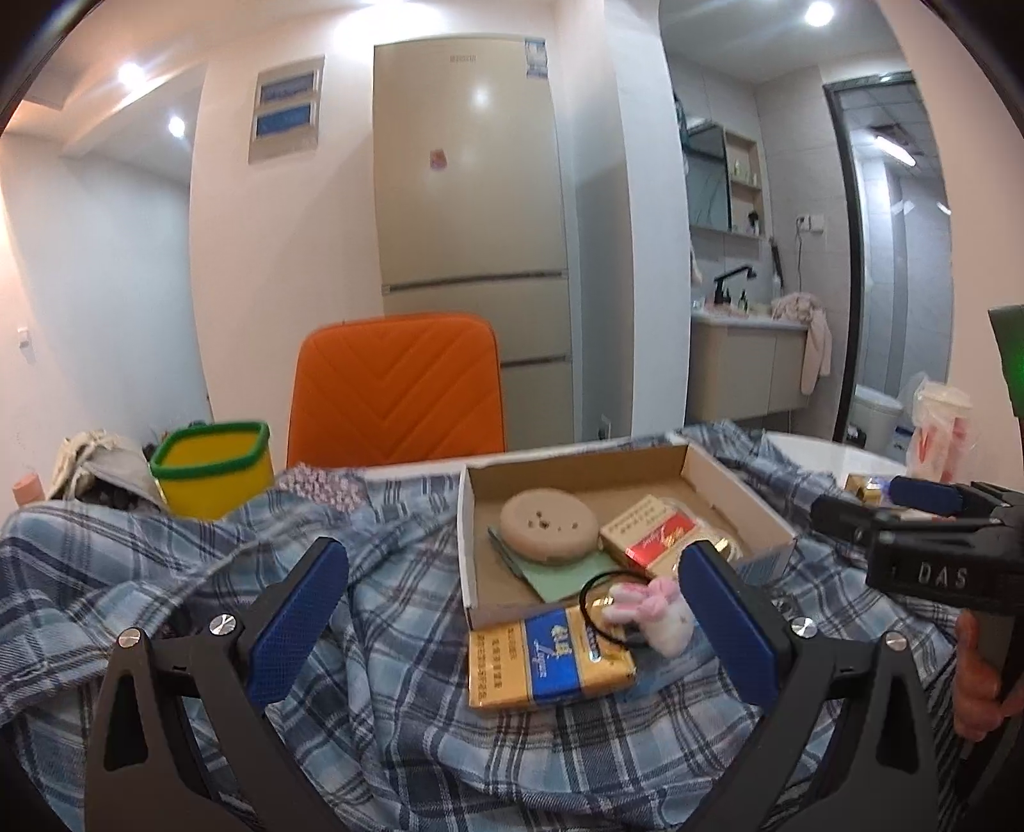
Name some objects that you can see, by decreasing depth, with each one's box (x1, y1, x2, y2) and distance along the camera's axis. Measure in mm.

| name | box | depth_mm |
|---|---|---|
| pink towel | [772, 293, 832, 396] | 1341 |
| beige refrigerator | [373, 36, 574, 449] | 927 |
| orange chair | [287, 314, 505, 467] | 540 |
| open cardboard box | [457, 444, 795, 629] | 390 |
| round beige case | [499, 489, 599, 565] | 299 |
| yellow green bin | [150, 422, 273, 520] | 289 |
| yellow cigarette pack | [600, 495, 741, 578] | 272 |
| green paper card | [488, 529, 620, 603] | 264 |
| yellow cigarette pack | [469, 606, 636, 709] | 179 |
| pink white plush toy | [602, 577, 694, 658] | 167 |

